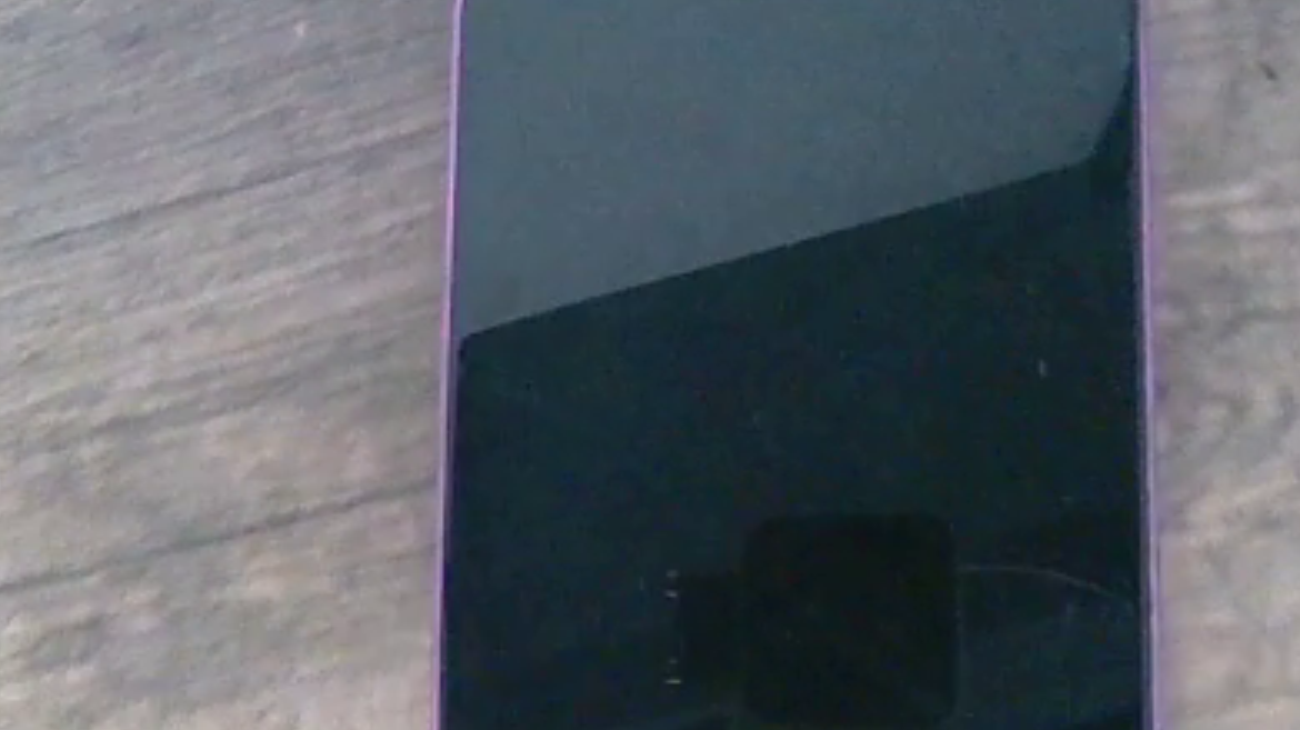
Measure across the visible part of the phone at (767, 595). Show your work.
True size ≈ 7.4 cm
Edges: (441, 595), (1151, 595)
Size in the image = 1151 - 441 = 710 px
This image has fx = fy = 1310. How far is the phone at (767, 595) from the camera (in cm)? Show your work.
Depth = focal length * true size / size in the image = 1310 * 7.4 / 710 = 13.7 cm
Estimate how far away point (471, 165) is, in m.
0.145
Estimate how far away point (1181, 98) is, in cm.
13.5
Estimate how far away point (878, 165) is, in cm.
13.4
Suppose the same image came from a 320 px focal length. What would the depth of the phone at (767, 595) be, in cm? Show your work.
Depth = focal length * true size / size in the image = 320 * 7.4 / 710 = 3.3 cm
